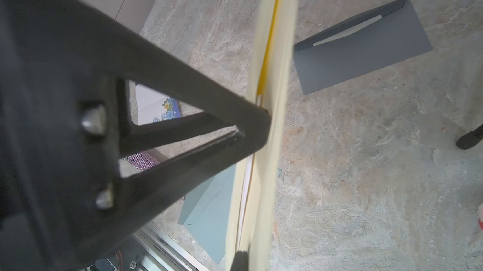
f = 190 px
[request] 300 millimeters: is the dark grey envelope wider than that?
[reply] No.
